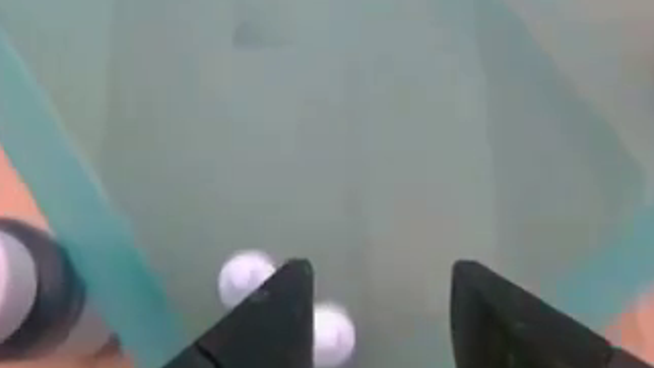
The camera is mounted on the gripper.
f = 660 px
Okay, how far behind point (72, 303) does point (525, 155) sit in meters?
Answer:
0.079m
Tell me the distance between the camera and point (1, 7). [meters]
Answer:
0.250m
Work out how far point (41, 125) is from the camera's viewpoint. [meters]
Answer:
0.240m
Check whether the distance from the camera to point (240, 74) is below 0.47m. Write 1 for yes and 0 for no.
Answer:
1
Give the depth of point (41, 155) relative to the camera. [meters]
Answer:
0.237m
Can you tell how far point (70, 133) is from the camera in meters?
Answer:
0.240m
Could you work out the distance between point (70, 133) and point (41, 125) in meters?
Answer:
0.011m
For the log: distance between point (72, 303) and point (41, 155) in meters?
Answer:
0.094m
